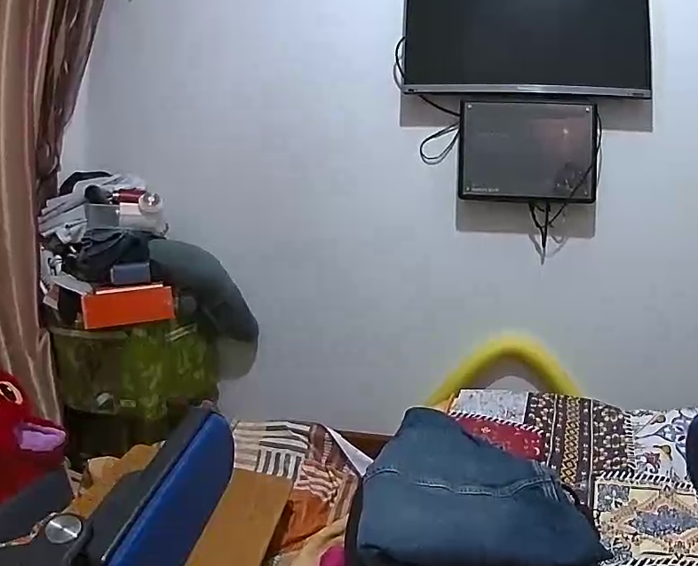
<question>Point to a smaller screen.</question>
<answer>(527, 151)</answer>
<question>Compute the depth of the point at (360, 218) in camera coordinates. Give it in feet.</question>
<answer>5.5 feet.</answer>
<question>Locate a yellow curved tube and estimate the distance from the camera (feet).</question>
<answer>(508, 349), 5.1 feet</answer>
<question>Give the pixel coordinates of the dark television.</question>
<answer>(527, 25)</answer>
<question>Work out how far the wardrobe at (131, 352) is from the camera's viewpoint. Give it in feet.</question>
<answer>This photo doesn't show any wardrobe.</answer>
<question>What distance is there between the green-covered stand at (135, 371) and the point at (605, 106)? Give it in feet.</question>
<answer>5.1 feet.</answer>
